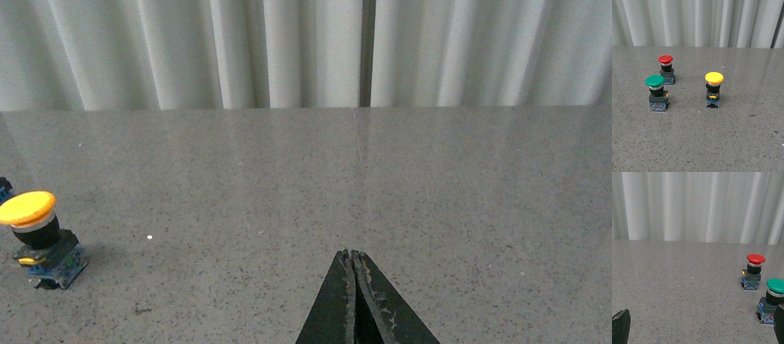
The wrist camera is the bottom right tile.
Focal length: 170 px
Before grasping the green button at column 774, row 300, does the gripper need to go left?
no

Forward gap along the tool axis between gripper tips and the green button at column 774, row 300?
Depth-wise, along the approach, the green button at column 774, row 300 lies in front of the fingers by 14.5 centimeters.

